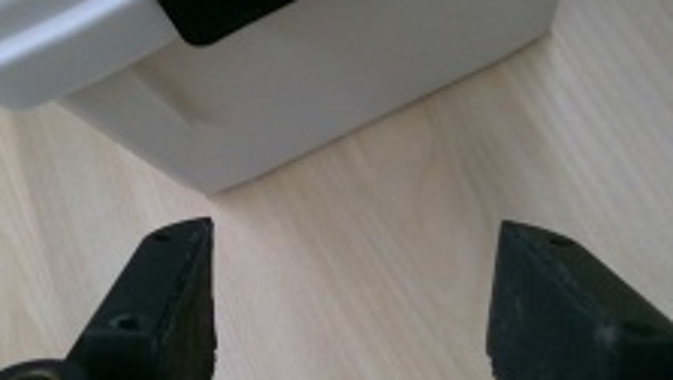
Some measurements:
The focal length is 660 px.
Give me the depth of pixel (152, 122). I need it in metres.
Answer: Approx. 0.189 metres
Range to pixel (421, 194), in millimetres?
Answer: Approx. 249 millimetres
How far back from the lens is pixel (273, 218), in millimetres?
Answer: Approx. 257 millimetres
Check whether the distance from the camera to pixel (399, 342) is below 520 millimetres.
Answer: Yes
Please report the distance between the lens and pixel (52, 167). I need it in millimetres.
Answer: Approx. 285 millimetres
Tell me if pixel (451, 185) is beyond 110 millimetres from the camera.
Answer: Yes
